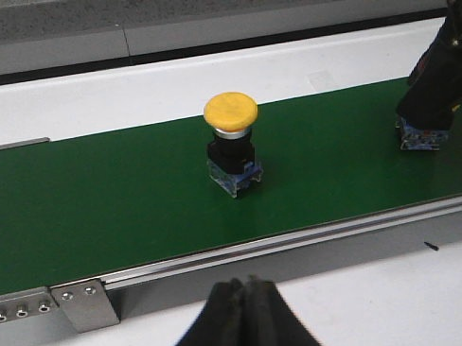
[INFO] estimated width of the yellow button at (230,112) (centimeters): 3.6
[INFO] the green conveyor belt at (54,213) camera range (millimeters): 361
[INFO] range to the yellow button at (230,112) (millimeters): 305
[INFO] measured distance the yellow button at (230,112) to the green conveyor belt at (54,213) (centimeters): 16.3
